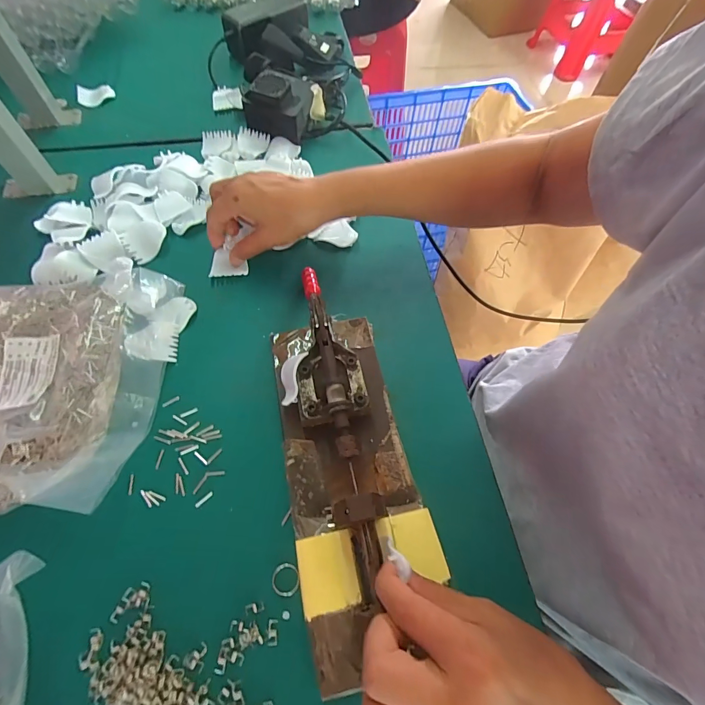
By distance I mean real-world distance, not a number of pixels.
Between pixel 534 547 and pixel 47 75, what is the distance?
0.863m

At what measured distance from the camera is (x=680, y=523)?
0.187 meters

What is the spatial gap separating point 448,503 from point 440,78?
223.6cm

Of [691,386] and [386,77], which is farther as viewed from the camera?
[386,77]

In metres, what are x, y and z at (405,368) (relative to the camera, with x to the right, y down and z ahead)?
(0.051, 0.016, 0.367)

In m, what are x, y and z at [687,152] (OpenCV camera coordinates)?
(0.201, -0.120, 0.228)

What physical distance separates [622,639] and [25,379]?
0.484 m

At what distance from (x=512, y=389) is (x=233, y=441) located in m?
0.293

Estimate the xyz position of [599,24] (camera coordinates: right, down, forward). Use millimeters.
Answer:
(1241, -1649, 1919)

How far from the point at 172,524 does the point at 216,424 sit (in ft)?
0.278

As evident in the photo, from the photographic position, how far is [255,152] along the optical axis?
49.2 cm

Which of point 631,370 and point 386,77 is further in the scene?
point 386,77

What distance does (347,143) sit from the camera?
1.665 feet

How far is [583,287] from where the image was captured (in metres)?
1.219

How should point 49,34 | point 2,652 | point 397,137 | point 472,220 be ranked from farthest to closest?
point 397,137, point 49,34, point 472,220, point 2,652

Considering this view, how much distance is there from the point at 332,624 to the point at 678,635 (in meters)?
0.198

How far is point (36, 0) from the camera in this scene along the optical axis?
55.1 cm

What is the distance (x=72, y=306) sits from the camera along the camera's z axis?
376mm

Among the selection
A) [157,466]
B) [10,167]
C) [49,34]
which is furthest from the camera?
[49,34]

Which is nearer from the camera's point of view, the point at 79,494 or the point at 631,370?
the point at 631,370

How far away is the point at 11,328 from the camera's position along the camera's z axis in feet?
1.171

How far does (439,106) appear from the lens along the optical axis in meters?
1.216

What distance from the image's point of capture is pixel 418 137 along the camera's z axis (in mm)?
1303
